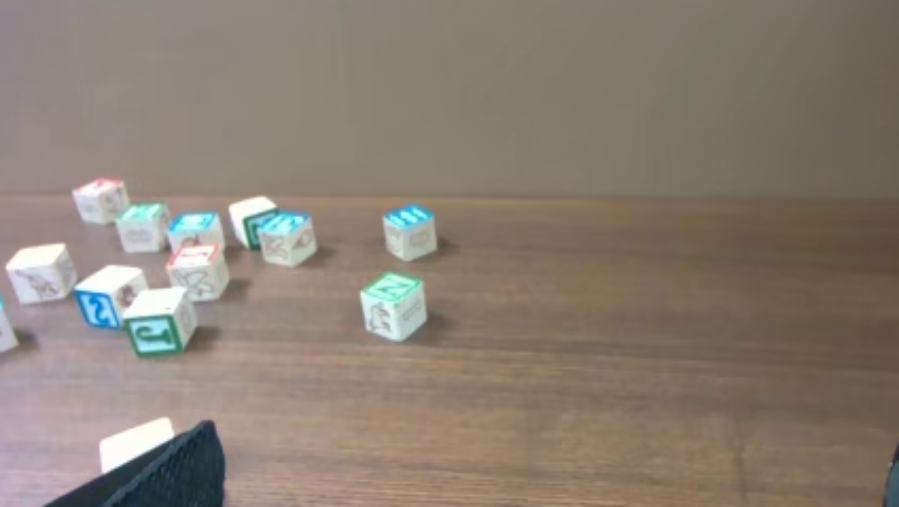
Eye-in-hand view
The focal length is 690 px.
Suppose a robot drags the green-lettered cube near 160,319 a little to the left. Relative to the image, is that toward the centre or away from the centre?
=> Away from the centre
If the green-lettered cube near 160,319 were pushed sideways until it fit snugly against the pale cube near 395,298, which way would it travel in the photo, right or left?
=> Right
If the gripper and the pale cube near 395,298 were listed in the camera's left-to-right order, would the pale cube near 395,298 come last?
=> No
